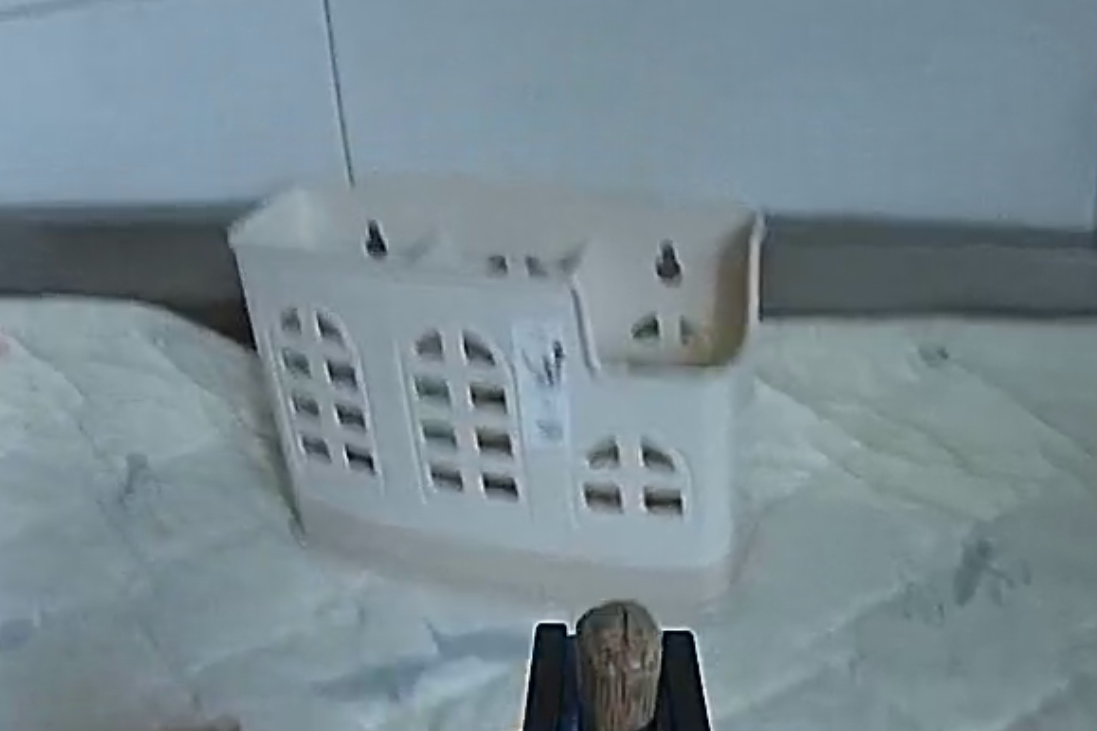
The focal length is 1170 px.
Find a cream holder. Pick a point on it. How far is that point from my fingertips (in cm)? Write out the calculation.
Where the fingertips would meet: at (606, 693), depth ≈ 12.9 cm
Cream holder: at (497, 391), depth ≈ 40.9 cm
Forward = object depth − fingertip depth = 40.9 − 12.9 = 28.0 cm
Right of the fingertips ≈ -3.6 cm
Down from the fingertips ≈ -3.0 cm
Distance = √(forward² + right² + down²) = √(28.0² + (-3.6)² + (-3.0)²) = 28.4 cm
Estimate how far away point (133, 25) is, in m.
0.51
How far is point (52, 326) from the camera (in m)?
0.56
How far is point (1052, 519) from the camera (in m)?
0.47
